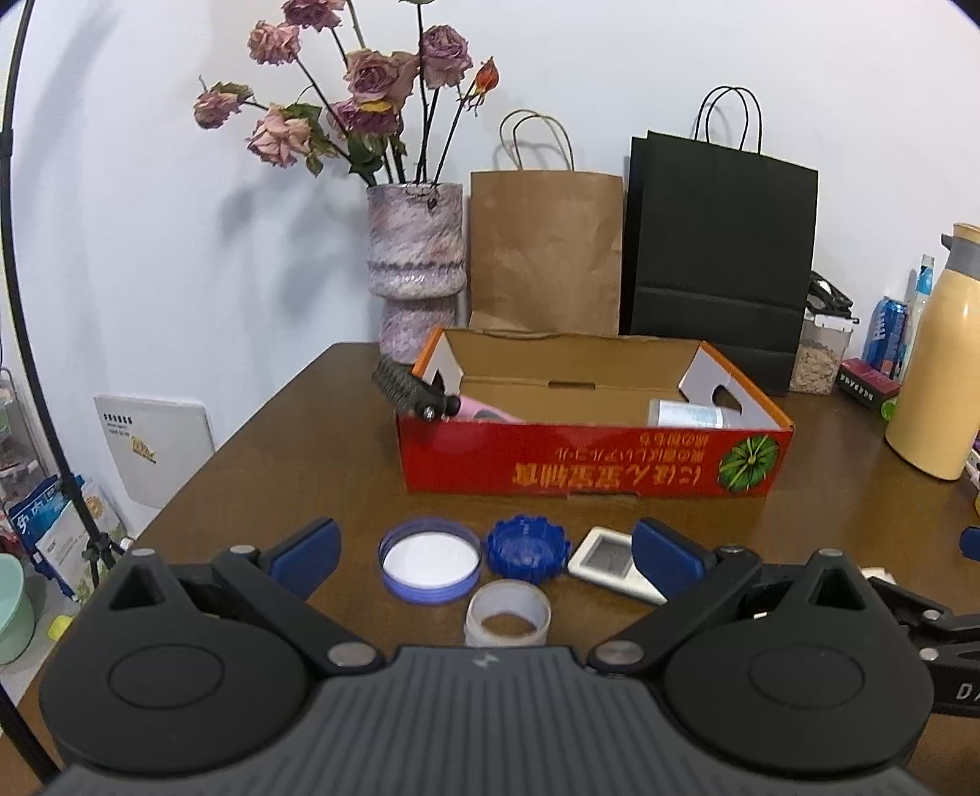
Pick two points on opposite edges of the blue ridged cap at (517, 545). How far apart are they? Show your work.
Actual span ≈ 5.2 cm
Edges: (486, 539), (567, 556)
Span in the image = √((567 - 486)² + (556 - 539)²) = 83 px
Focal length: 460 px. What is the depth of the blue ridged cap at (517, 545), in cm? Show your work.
Distance = focal length · actual span / span in the image = 460 · 5.2 / 83 = 28.8 cm
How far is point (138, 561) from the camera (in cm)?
7.3
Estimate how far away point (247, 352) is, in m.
0.745
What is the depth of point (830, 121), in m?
0.456
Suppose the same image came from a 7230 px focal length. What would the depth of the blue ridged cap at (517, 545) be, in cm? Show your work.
Distance = focal length · actual span / span in the image = 7230 · 5.2 / 83 = 453.0 cm
